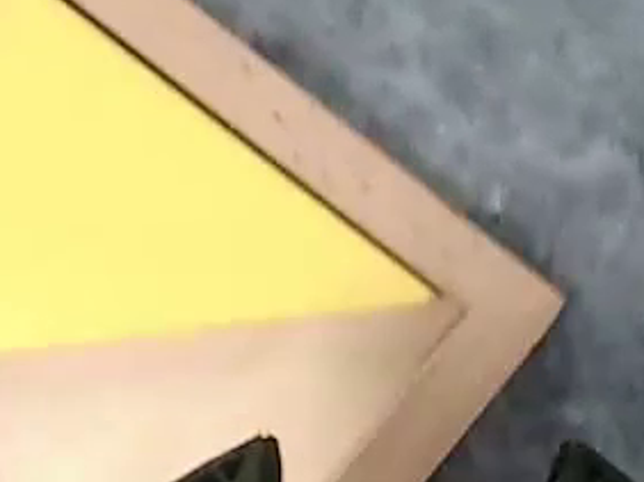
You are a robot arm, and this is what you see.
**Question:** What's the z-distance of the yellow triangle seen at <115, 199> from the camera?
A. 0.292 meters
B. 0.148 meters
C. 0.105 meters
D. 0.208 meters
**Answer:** B.

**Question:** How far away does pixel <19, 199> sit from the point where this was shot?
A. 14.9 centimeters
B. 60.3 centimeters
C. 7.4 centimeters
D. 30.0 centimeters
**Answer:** A.

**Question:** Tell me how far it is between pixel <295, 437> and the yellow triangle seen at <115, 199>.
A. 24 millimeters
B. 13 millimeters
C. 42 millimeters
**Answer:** C.

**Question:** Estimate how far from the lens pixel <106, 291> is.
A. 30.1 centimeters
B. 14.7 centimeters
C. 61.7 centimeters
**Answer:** B.

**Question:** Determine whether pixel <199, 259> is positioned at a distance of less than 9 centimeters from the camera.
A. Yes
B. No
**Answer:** B.

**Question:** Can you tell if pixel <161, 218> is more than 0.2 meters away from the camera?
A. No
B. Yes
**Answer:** A.

